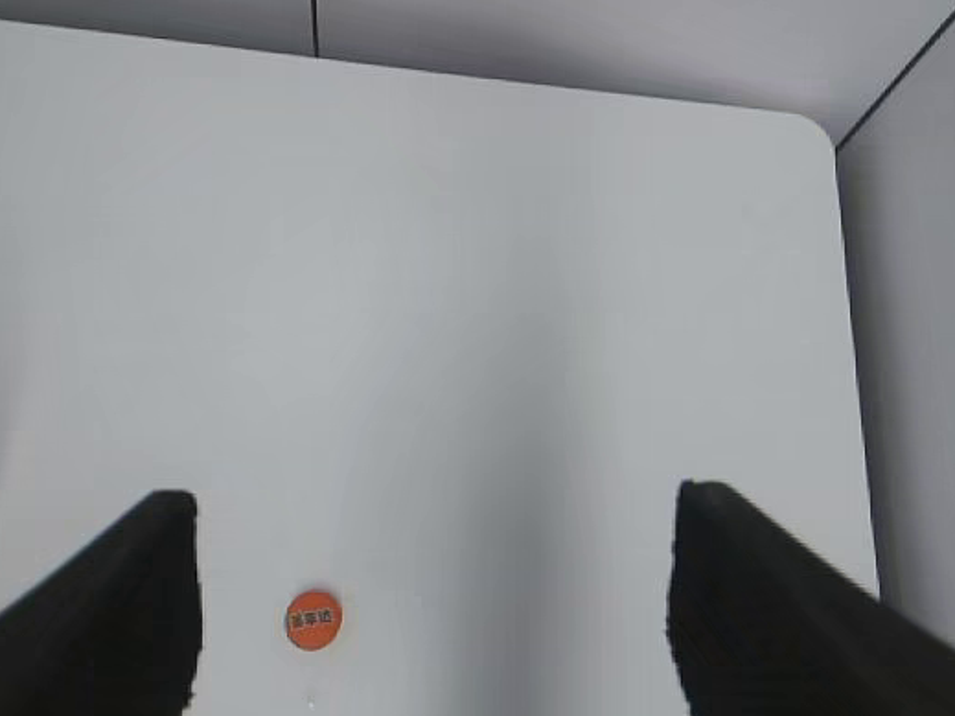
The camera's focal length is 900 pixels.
[request] Checking: how far is the cap from my camera right now, in cm?
[reply] 48.6
[request] Measure the width of the cap from the image. Measure in cm.
[reply] 3.0
